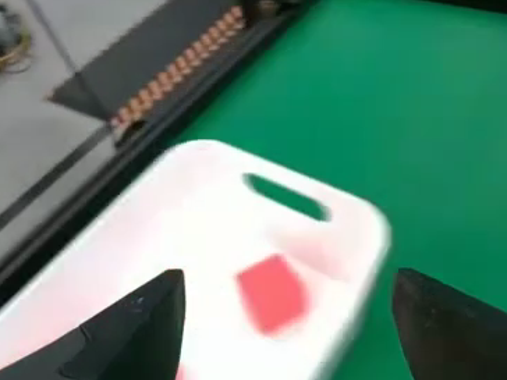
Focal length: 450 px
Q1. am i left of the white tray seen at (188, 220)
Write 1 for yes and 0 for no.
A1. 0

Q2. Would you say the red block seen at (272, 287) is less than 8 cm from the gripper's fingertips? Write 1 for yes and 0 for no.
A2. 0

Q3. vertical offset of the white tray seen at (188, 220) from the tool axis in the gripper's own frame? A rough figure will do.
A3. Down by 5 cm.

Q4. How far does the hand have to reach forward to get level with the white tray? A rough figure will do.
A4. About 18 cm.

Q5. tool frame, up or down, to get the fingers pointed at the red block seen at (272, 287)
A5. Down.

